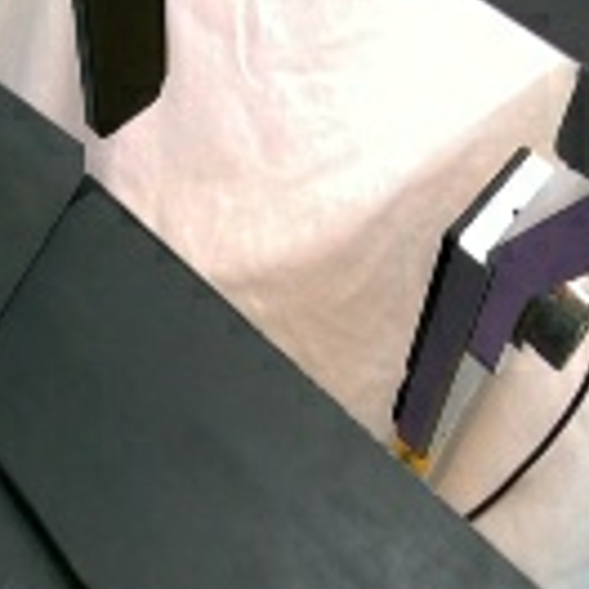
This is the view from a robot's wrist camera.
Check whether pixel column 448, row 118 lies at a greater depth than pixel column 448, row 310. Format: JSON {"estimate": true}
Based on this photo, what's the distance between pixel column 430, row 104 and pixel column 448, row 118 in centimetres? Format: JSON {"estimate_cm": 2.0}
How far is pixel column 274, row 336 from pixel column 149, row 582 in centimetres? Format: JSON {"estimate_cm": 23.7}
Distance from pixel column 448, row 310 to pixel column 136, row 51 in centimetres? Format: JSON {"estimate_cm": 7.9}
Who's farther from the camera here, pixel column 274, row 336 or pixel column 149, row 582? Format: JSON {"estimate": "pixel column 274, row 336"}
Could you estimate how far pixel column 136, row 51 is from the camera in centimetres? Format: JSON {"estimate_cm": 15.0}
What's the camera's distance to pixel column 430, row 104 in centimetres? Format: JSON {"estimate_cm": 62.2}
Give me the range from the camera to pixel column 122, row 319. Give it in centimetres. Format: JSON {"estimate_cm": 53.4}
